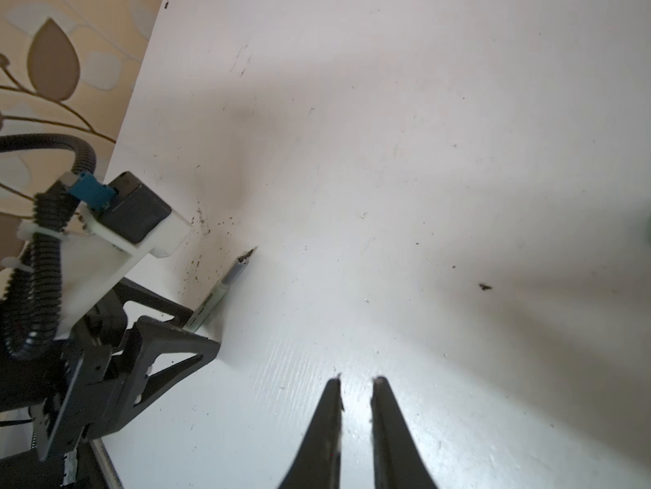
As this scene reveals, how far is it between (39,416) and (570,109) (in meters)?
0.343

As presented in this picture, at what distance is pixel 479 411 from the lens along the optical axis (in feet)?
0.428

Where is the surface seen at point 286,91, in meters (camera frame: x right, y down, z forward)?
(-0.036, -0.135, 0.262)

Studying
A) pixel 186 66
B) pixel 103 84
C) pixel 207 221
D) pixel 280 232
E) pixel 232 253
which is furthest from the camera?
pixel 103 84

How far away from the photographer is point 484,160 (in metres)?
0.147

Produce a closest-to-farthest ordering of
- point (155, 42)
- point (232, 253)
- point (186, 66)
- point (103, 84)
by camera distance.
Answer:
point (232, 253)
point (186, 66)
point (155, 42)
point (103, 84)

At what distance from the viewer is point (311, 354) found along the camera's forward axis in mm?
196

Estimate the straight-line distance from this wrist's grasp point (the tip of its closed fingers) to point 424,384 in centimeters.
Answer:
7.3

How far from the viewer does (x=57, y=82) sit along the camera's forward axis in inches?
20.21

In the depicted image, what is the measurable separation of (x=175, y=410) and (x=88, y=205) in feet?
0.633

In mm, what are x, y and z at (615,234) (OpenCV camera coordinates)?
(130, -4, 109)

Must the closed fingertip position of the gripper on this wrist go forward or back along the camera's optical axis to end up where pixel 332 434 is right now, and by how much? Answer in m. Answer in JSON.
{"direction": "back", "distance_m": 0.024}

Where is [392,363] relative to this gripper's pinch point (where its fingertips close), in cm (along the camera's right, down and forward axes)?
(3.0, 1.7, 6.5)

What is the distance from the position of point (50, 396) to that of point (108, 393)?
2.7cm

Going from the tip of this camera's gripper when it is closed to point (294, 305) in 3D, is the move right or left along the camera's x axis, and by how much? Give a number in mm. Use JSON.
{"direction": "left", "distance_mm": 33}

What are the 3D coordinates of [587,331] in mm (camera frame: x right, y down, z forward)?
(116, 36, 110)

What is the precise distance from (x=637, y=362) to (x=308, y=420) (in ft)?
0.580

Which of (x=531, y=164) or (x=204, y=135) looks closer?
(x=531, y=164)

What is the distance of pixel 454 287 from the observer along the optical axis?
0.146 meters

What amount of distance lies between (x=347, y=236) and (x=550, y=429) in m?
0.142

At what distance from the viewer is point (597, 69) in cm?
12.2

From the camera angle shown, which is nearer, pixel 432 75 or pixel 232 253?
pixel 432 75

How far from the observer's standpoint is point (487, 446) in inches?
4.99

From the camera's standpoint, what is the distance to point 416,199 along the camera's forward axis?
167mm

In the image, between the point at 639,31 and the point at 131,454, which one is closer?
the point at 639,31

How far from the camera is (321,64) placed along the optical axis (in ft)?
0.786

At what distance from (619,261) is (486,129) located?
8.8 cm
